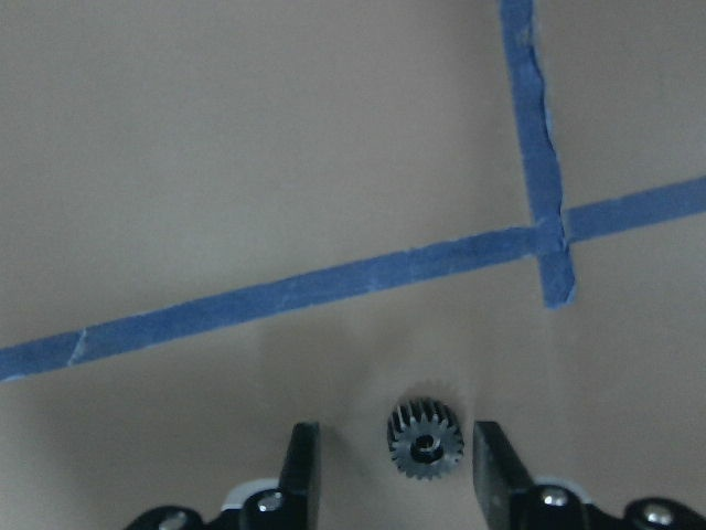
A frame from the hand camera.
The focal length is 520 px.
the small black toothed gear at (x=425, y=441) est. width: 2.3 centimeters
range to the small black toothed gear at (x=425, y=441): 16.7 centimeters
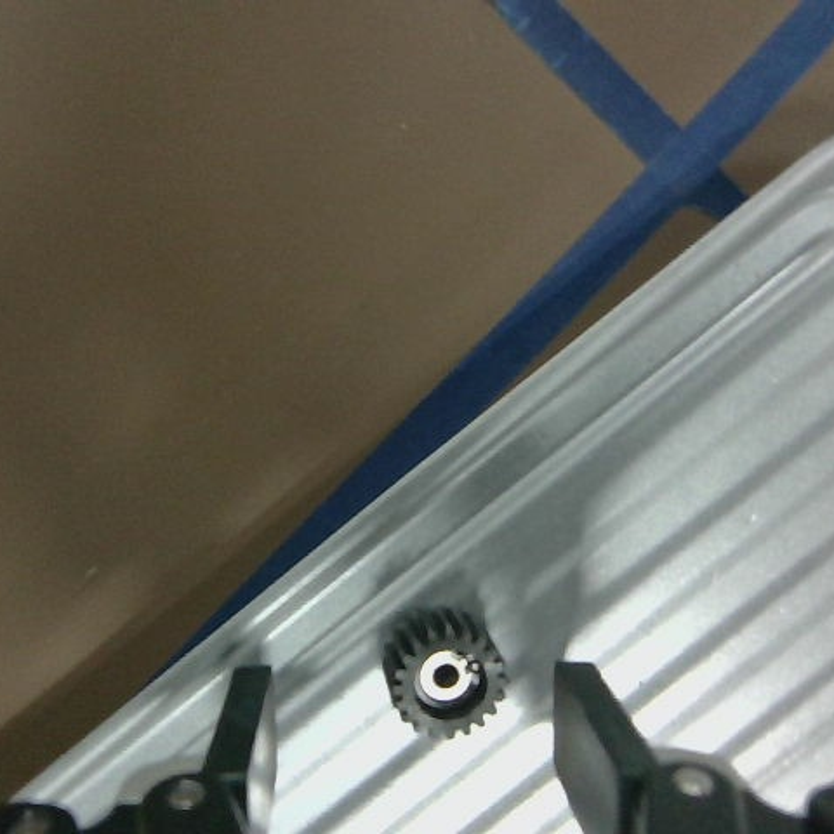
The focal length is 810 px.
range to the shallow silvery ridged metal tray at (x=671, y=513): 16.0 centimeters
